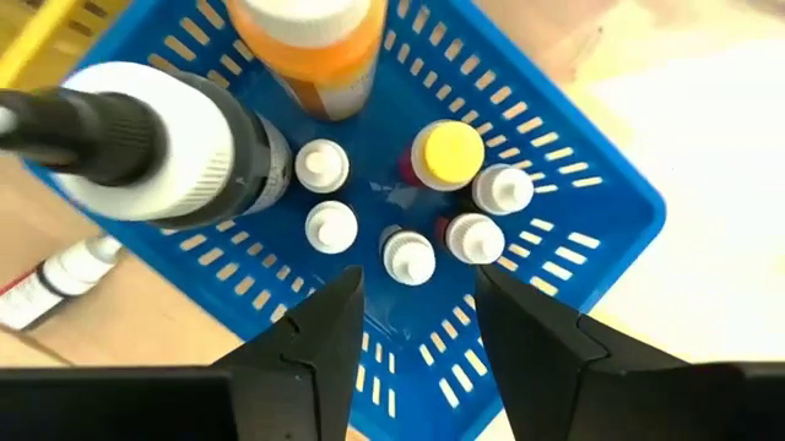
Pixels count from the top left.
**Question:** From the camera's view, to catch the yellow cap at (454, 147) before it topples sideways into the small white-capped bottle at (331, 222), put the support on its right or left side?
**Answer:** left

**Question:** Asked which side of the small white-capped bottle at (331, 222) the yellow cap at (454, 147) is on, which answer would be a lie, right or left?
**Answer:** left

